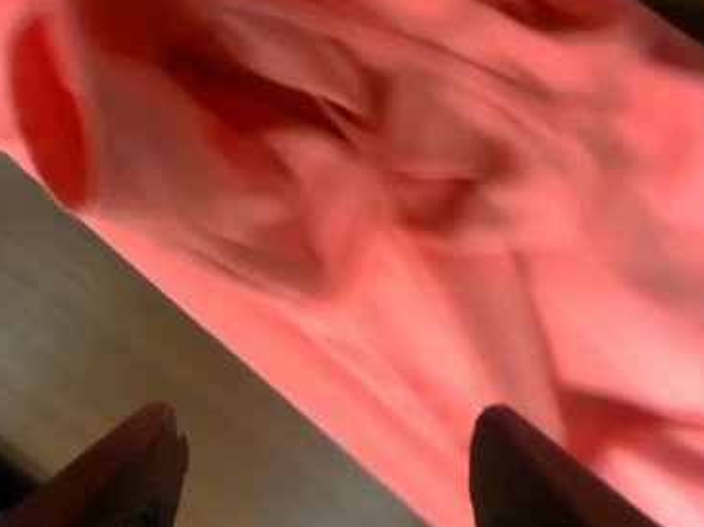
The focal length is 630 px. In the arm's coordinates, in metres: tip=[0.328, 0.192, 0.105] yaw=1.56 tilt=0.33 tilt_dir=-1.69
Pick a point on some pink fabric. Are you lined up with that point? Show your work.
Pink fabric: at (466, 197)
Going straight down, the gripper lands at: (435, 206)
Error right in the picture ≈ 0.008 m
Error up in the picture ≈ 0.003 m
Picture right, in the arm's axes = (cos(yaw), sin(yaw)) = (cos(1.56), sin(1.56)) = (0.011, 1.000)
Picture up, in the arm's axes = (-sin(yaw), cos(yaw)) = (-1.000, 0.011)
Move = error right * picture right + error up * picture up = 0.008 * (0.011, 1.000) + 0.003 * (-1.000, 0.011) = (-0.003, 0.008) m
Target = tip + move = (0.328, 0.192) + (-0.003, 0.008) = (0.325, 0.200) m
Length of the move = sqrt((-0.003)^2 + 0.008^2) = 0.009 m
Lined up (within 0.02 m)? 0.009 < 0.02, so yes
